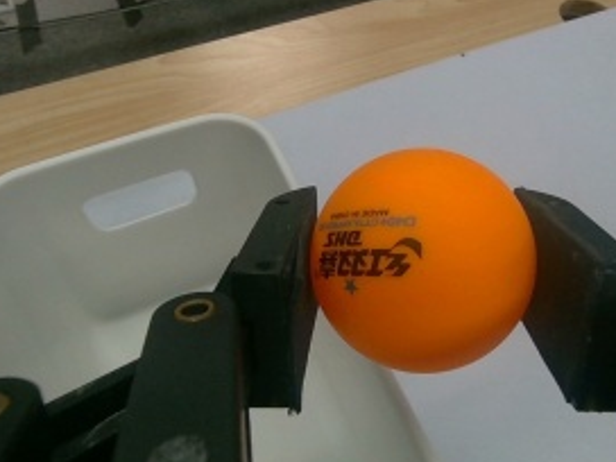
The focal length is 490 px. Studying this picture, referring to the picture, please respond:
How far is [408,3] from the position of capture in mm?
400

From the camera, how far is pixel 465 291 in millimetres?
79

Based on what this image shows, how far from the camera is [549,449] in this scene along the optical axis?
21.0 cm

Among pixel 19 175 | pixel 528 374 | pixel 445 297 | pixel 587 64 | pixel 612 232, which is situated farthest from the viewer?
pixel 587 64

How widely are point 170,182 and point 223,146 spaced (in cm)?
10.7

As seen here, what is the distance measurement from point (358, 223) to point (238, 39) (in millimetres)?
331

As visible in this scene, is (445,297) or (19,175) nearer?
(445,297)

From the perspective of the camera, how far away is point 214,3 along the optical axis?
149.8 cm

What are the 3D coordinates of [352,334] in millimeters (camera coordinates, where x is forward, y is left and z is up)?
(87, -8, -18)

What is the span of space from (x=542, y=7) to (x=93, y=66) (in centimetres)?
127.5

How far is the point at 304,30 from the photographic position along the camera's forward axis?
0.382 m

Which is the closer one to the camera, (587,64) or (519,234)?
(519,234)

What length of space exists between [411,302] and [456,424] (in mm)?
165

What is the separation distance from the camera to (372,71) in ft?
1.184

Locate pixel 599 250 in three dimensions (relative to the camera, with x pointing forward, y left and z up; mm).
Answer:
(71, -45, -3)

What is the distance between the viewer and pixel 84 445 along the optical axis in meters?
0.067

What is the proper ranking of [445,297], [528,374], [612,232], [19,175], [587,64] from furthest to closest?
[587,64] → [612,232] → [528,374] → [19,175] → [445,297]

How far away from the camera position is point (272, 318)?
77 millimetres

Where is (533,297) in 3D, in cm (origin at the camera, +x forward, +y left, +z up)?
(9.0, -4.3, -1.3)

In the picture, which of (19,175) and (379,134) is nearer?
(19,175)

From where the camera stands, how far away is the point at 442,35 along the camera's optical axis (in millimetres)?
381

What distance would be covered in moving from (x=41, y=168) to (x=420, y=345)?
14.2 centimetres

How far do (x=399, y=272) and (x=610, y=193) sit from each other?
0.851ft
